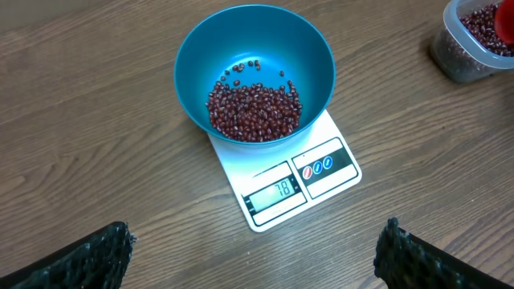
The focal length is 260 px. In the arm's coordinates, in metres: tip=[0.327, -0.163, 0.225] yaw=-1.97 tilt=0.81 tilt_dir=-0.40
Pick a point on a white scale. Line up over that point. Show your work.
White scale: pixel (286, 175)
Where the gripper would land: (256, 240)
Offset right in the image: about 0.037 m
Offset up in the image: about 0.075 m
Image right, in the arm's axes = (cos(yaw), sin(yaw)) = (cos(-1.97), sin(-1.97)) = (-0.389, -0.921)
Image up, in the arm's axes = (-sin(yaw), cos(yaw)) = (0.921, -0.389)
Move = offset right * image right + offset up * image up = 0.037 * (-0.389, -0.921) + 0.075 * (0.921, -0.389) = (0.055, -0.063) m
New position = tip + move = (0.327, -0.163) + (0.055, -0.063) = (0.382, -0.226) m
Distance to move = sqrt(0.055^2 + (-0.063)^2) = 0.084 m
Lined up to begin with (within 0.02 m)? 0.084 >= 0.02, so no
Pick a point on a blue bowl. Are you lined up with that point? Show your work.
Blue bowl: pixel (250, 32)
Where the gripper would land: (256, 240)
Offset right in the image: about -0.009 m
Offset up in the image: about 0.242 m
Image right, in the arm's axes = (cos(yaw), sin(yaw)) = (cos(-1.97), sin(-1.97)) = (-0.389, -0.921)
Image up, in the arm's axes = (-sin(yaw), cos(yaw)) = (0.921, -0.389)
Move = offset right * image right + offset up * image up = -0.009 * (-0.389, -0.921) + 0.242 * (0.921, -0.389) = (0.226, -0.086) m
New position = tip + move = (0.327, -0.163) + (0.226, -0.086) = (0.553, -0.249) m
Distance to move = sqrt(0.226^2 + (-0.086)^2) = 0.242 m
Lined up (within 0.02 m)? 0.242 >= 0.02, so no
